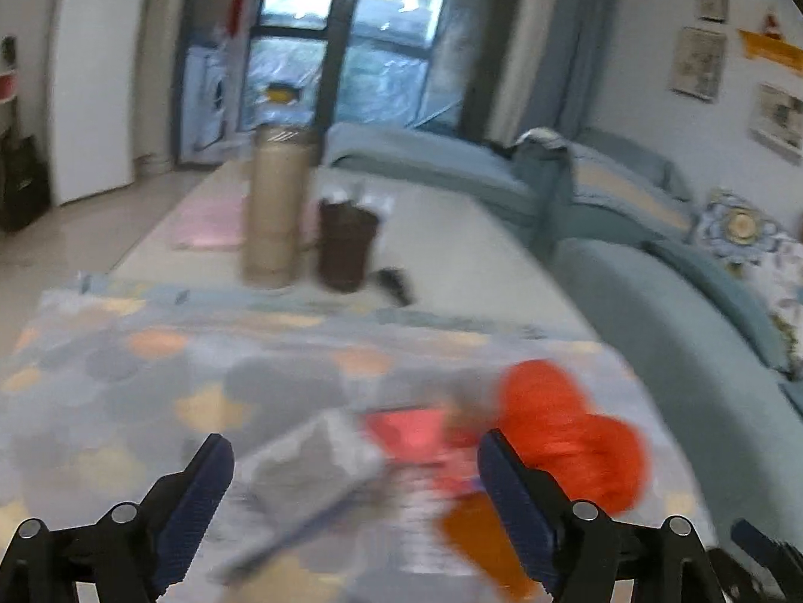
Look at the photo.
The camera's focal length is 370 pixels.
<question>Would you mind estimating how wide the brown container at pixel (348, 229) is (centimeters)?</question>
<answer>5.6 centimetres</answer>
<question>What is the longest measurement of the brown container at pixel (348, 229) (centimeters)?</question>
<answer>10.5 centimetres</answer>
<question>Which one is more distant from the lens: the brown container at pixel (348, 229) or the tan cylinder at pixel (285, 151)?</question>
<answer>the brown container</answer>
